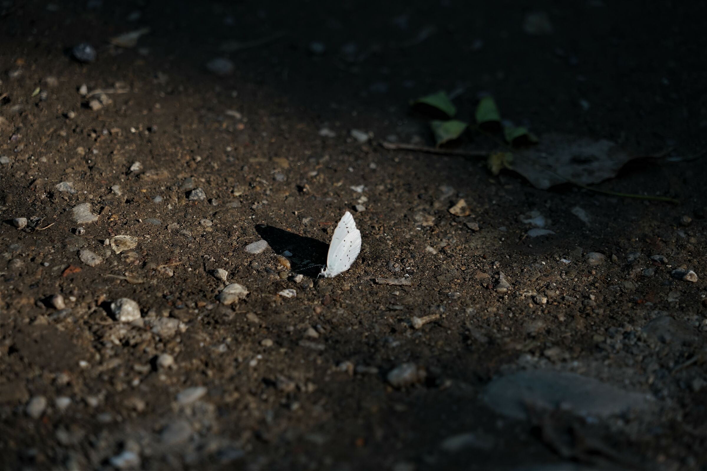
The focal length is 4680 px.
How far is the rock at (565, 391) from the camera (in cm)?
110.0
